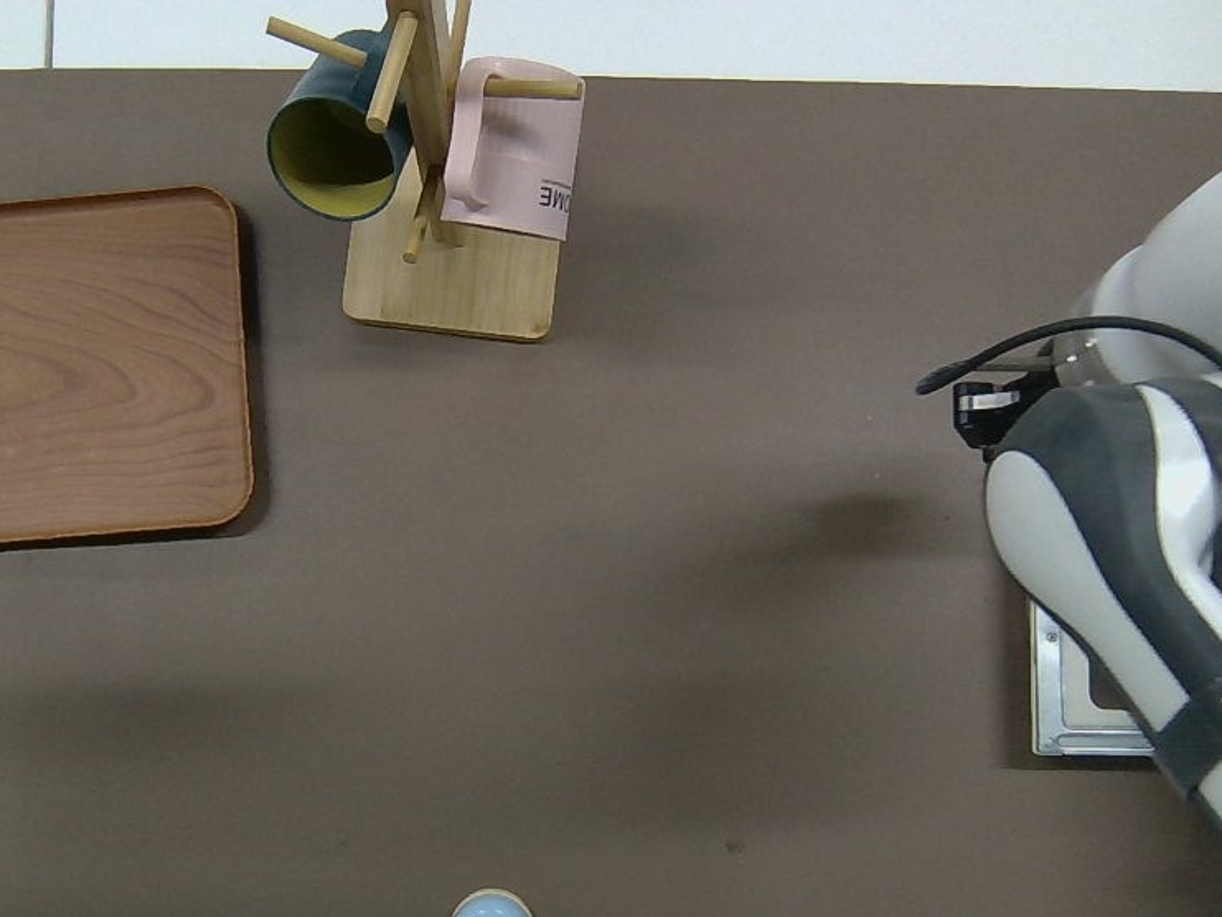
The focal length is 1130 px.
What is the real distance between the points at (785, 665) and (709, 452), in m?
0.171
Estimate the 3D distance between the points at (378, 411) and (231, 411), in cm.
11.0
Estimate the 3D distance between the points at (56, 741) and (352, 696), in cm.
22.1
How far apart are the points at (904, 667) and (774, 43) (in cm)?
49.8
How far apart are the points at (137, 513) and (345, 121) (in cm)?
32.1
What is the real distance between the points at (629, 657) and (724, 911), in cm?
20.1
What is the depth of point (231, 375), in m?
0.855
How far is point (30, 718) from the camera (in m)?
0.840
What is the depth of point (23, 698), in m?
0.842
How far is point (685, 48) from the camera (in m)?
0.890
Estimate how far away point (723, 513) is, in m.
0.857
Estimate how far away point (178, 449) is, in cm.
85.1
